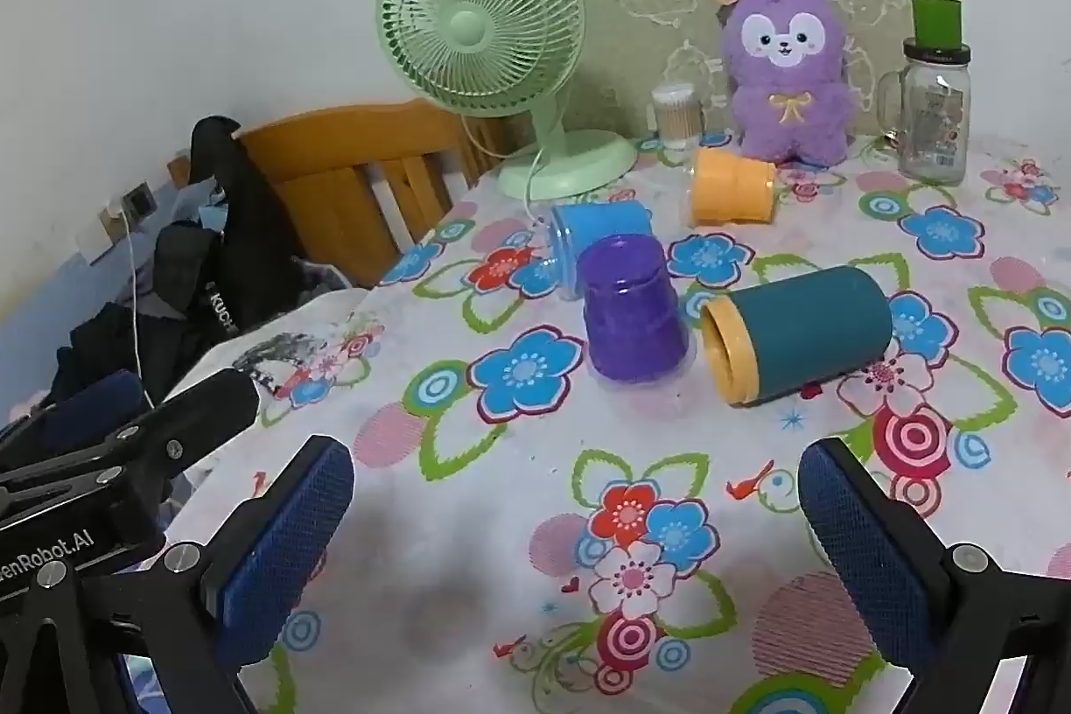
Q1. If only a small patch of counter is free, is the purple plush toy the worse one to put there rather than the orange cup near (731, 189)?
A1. Yes.

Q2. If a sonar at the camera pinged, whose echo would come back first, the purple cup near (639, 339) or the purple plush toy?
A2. The purple cup.

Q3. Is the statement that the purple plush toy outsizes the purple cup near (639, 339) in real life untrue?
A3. No.

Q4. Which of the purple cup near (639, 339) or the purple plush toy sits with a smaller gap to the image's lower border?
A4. The purple cup.

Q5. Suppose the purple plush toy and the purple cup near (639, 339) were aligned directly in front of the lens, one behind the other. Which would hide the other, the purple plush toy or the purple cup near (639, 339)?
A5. The purple cup.

